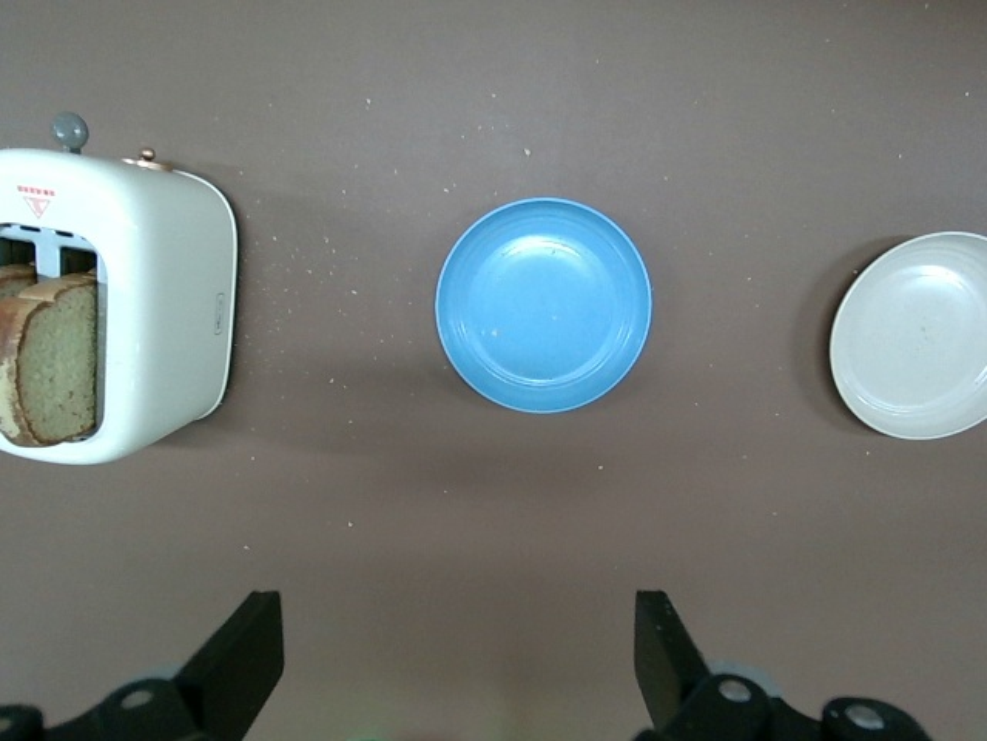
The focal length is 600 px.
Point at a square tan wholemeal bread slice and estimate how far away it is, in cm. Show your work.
Position in the image: (50, 320)
Opposite edges: (48, 280), (48, 445)
Span in the image = 445 - 280 = 165 px
True span ≈ 10.8 cm
Depth = focal length × true span / span in the image = 600 × 10.8 / 165 = 39.3 cm
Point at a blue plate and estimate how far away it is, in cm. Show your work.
Position in the image: (543, 297)
Opposite edges: (437, 304), (651, 304)
Span in the image = 651 - 437 = 214 px
True span ≈ 19.9 cm
Depth = focal length × true span / span in the image = 600 × 19.9 / 214 = 55.8 cm
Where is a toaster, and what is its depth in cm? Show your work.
Position in the image: (142, 223)
Opposite edges: (118, 161), (118, 457)
Span in the image = 457 - 161 = 296 px
True span ≈ 21.4 cm
Depth = focal length × true span / span in the image = 600 × 21.4 / 296 = 43.4 cm
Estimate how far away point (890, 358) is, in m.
0.579
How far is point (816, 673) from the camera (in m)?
0.665
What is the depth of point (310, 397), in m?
0.593
